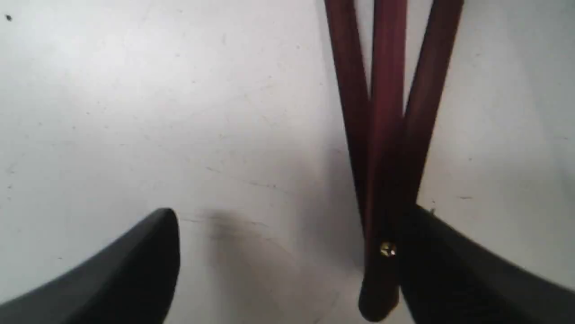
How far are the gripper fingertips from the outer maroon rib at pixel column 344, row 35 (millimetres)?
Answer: approx. 75mm
